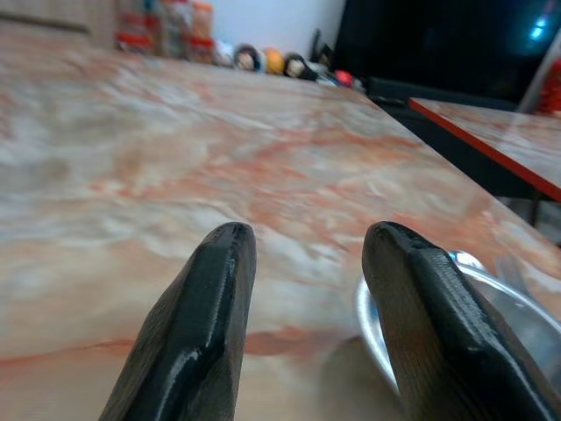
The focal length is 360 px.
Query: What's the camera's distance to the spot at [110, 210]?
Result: 11.4 in.
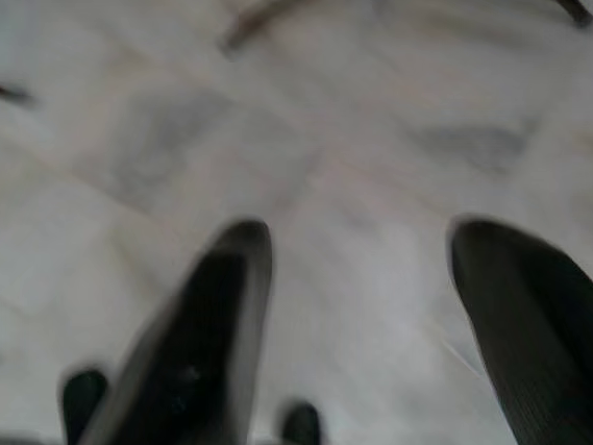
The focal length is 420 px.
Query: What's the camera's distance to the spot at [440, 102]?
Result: 29.9 in.
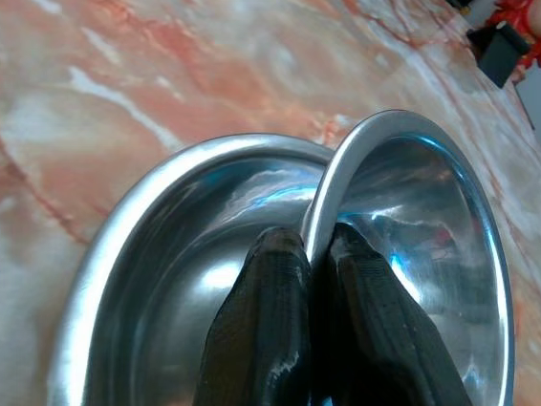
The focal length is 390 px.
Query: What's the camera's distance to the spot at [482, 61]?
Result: 24.4 in.
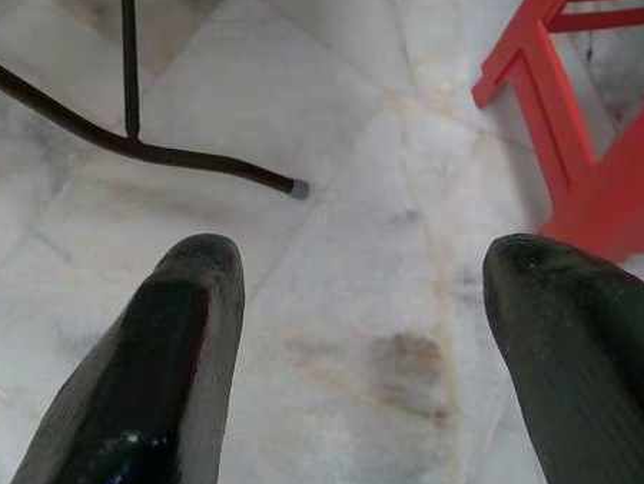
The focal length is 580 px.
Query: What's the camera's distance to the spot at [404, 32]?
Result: 37.0 in.
